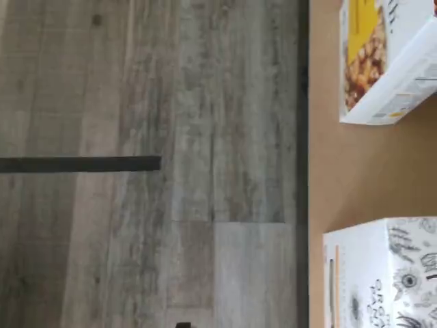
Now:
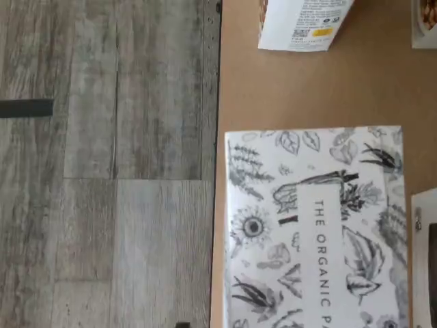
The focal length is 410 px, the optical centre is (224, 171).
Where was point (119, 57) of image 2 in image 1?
[213, 122]
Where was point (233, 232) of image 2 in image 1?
[395, 284]
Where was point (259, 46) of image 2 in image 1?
[341, 121]
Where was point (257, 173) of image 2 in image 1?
[408, 246]
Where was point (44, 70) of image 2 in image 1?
[153, 132]
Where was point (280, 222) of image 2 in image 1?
[427, 278]
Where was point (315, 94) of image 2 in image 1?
[386, 159]
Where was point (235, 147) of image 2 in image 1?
[392, 229]
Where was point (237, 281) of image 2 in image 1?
[400, 315]
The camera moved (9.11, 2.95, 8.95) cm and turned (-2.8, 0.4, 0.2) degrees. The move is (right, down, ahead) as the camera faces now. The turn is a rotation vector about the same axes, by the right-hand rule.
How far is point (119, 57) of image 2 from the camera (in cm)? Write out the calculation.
Match in image 1: (213, 122)
Lens distortion: small
Corrected for the turn = (213, 122) rotated by (2.8, -0.4, -0.2) degrees = (210, 102)
Shift in x = 210 - 119 = 91 px
Pixels from centre = 210 - 224 = -14 px
Depth = (focal length * move right - pixels from centre * move ahead) / shift = (410 * 9.11 - (-14) * 8.95) / 91 = (3735.1 - (-125.3)) / 91 = 3860.4 / 91 = 42.4 cm
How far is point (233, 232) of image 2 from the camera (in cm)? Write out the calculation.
Match in image 1: (395, 284)
Lens distortion: small
Corrected for the turn = (395, 284) rotated by (2.8, -0.4, -0.2) degrees = (390, 262)
Shift in x = 390 - 233 = 157 px
Pixels from centre = 390 - 224 = 166 px
Depth = (focal length * move right - pixels from centre * move ahead) / shift = (410 * 9.11 - 166 * 8.95) / 157 = (3735.1 - 1485.7) / 157 = 2249.4 / 157 = 14.3 cm
